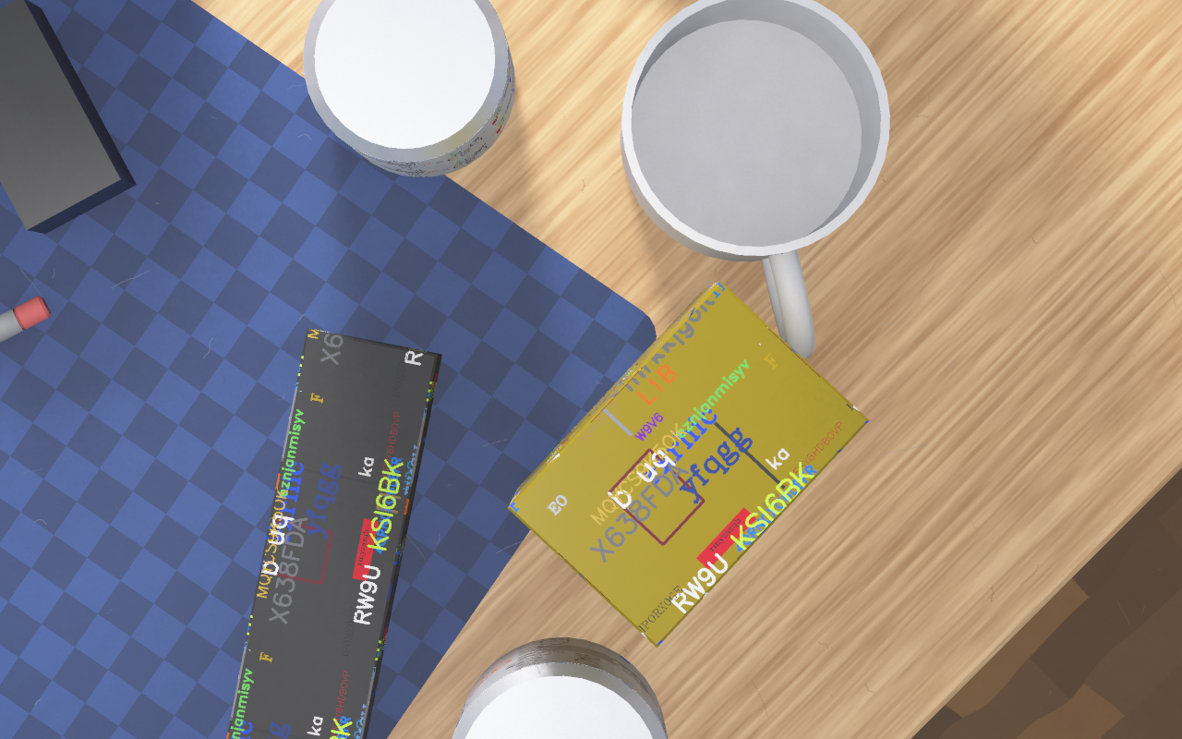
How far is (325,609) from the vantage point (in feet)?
4.161

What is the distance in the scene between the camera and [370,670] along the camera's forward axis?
4.162 ft

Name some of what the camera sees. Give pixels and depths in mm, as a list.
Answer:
- box [686,462]: 1144 mm
- mug [755,137]: 1304 mm

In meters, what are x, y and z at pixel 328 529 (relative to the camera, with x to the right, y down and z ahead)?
(-0.090, 0.055, 1.268)

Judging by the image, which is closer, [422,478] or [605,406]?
[605,406]

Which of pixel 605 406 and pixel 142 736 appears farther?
pixel 142 736

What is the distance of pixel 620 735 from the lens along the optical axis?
120.0cm

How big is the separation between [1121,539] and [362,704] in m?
0.885

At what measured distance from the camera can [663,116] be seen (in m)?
1.304

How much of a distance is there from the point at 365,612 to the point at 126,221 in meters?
0.166

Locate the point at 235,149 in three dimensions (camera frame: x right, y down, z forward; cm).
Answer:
(-12.6, -7.8, 130.8)

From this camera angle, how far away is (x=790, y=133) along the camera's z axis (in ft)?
4.279

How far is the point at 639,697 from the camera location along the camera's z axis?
1.203 m

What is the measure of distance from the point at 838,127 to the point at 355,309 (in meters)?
0.183

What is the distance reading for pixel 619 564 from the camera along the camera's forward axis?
3.755 ft

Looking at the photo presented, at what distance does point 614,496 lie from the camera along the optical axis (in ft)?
3.755

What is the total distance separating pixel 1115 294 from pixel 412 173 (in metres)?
0.253
